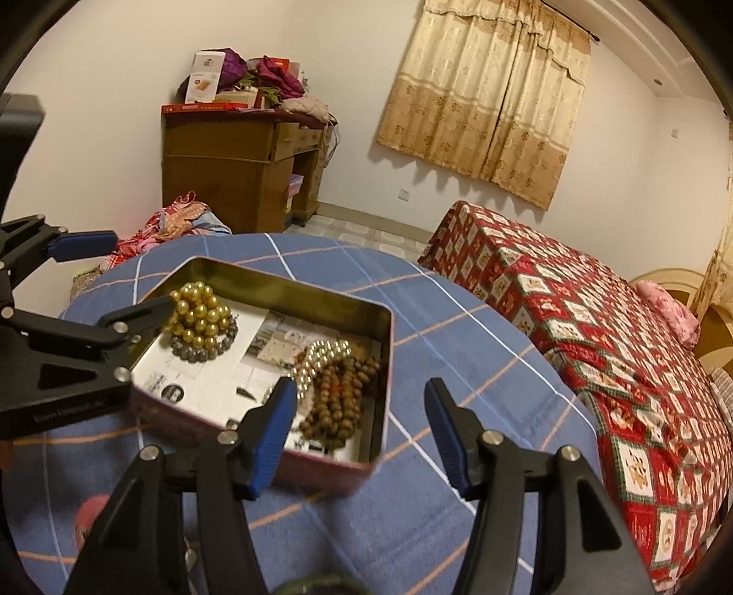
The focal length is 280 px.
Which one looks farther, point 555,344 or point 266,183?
point 266,183

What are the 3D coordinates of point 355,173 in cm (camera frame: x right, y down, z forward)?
(-1.9, -111.0, 205.3)

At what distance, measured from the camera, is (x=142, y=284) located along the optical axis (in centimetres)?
24.0

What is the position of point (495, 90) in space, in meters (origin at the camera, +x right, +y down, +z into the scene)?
(1.030, -1.658, 1.413)

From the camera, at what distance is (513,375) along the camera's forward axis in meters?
0.272

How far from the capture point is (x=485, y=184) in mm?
1938

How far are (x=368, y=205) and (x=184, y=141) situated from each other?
5.141 ft

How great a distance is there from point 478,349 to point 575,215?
2591mm

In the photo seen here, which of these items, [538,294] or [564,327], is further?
[538,294]

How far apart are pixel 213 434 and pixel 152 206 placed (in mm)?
1405

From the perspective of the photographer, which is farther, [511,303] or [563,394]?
[511,303]

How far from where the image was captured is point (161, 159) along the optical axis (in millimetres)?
944

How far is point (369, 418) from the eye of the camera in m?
0.201

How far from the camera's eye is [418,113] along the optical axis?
1650 millimetres

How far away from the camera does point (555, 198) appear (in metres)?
1.844

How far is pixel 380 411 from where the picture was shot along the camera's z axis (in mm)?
173

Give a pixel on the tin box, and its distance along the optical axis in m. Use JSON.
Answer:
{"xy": [321, 462], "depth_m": 0.126}

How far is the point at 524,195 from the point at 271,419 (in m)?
2.449
